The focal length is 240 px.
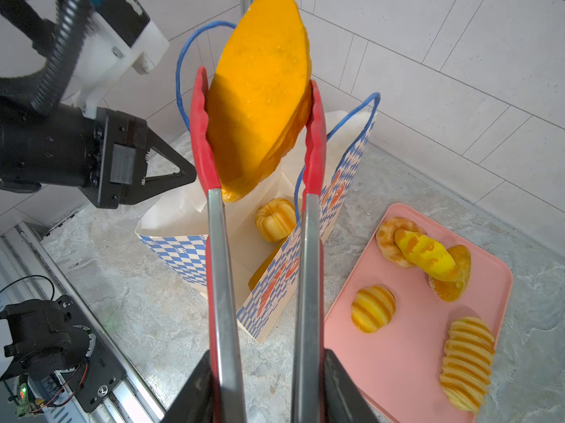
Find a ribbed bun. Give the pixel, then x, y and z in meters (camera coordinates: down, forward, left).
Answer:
(275,219), at (0.018, 0.462, 0.016)

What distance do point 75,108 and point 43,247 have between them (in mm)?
499

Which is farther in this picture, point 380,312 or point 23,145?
point 380,312

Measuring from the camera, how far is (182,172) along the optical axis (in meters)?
0.252

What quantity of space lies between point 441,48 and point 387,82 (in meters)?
0.112

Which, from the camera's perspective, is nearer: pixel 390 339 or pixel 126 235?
pixel 390 339

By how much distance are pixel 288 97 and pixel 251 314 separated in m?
0.201

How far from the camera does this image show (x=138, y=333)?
0.412m

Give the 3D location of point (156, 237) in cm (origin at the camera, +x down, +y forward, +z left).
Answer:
(2.5, 22.6, 12.4)

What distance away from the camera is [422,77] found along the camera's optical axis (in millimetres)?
538

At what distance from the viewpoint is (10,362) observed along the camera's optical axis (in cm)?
25.1

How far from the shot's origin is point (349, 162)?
30.9cm

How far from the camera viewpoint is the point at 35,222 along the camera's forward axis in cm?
52.0

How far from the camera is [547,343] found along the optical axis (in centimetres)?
46.2

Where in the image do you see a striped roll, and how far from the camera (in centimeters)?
(468,366), 39.4 centimeters

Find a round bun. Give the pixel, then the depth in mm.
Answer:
(372, 309), 422 mm

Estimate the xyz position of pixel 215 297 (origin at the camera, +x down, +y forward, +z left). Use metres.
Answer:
(0.027, 0.078, 0.023)

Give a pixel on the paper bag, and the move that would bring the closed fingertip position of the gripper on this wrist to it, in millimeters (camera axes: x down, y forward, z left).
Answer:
(180,252), offset (-14, 165, 107)

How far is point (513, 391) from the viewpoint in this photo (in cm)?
41.8

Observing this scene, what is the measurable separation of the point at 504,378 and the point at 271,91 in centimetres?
59.9

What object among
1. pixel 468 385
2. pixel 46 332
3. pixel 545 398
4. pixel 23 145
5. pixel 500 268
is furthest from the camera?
pixel 500 268

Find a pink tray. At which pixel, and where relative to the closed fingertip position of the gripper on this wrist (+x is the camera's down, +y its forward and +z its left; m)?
[399, 366], offset (0.200, 0.328, -0.214)
